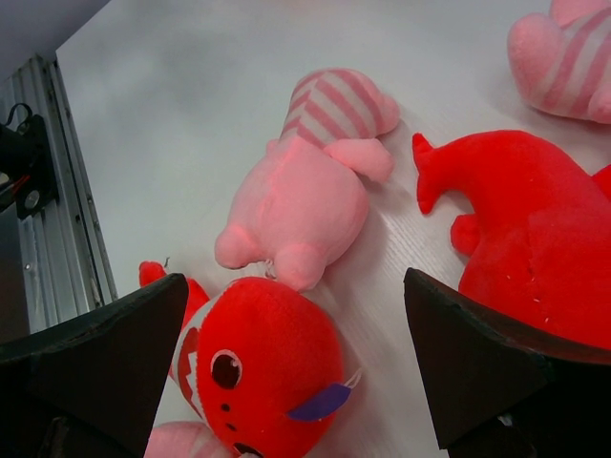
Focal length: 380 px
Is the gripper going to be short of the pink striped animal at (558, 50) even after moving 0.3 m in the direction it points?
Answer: nope
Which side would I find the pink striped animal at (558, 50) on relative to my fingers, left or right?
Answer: right
